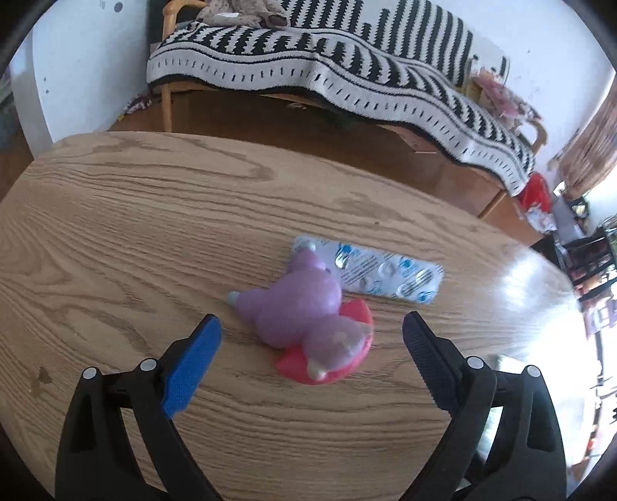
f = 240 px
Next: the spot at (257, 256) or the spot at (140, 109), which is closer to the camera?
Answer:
The spot at (257, 256)
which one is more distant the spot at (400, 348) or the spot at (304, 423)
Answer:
The spot at (400, 348)
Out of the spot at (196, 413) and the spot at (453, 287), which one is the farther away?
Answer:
The spot at (453, 287)
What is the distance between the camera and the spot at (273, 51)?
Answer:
52.4 cm
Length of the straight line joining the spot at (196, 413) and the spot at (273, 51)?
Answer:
81.7 cm
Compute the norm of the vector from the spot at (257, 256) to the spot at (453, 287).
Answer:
17.5 cm
